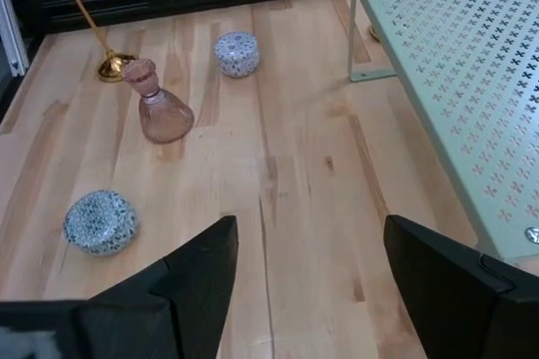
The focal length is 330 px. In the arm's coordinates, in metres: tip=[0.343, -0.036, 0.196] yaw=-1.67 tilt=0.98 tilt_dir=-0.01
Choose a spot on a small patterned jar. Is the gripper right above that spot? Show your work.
Small patterned jar: pixel (237, 45)
Spot straight below the gripper: (332, 338)
Offset right in the image ≈ -0.101 m
Offset up in the image ≈ 0.360 m
Image right, in the arm's axes = (cos(yaw), sin(yaw)) = (cos(-1.67), sin(-1.67)) = (-0.099, -0.995)
Image up, in the arm's axes = (-sin(yaw), cos(yaw)) = (0.995, -0.099)
Move = offset right * image right + offset up * image up = -0.101 * (-0.099, -0.995) + 0.360 * (0.995, -0.099) = (0.368, 0.065) m
Target = tip + move = (0.343, -0.036) + (0.368, 0.065) = (0.711, 0.029) m
Length of the move = sqrt(0.368^2 + 0.065^2) = 0.374 m
Lined up (within 0.02 m)? 0.374 >= 0.02, so no
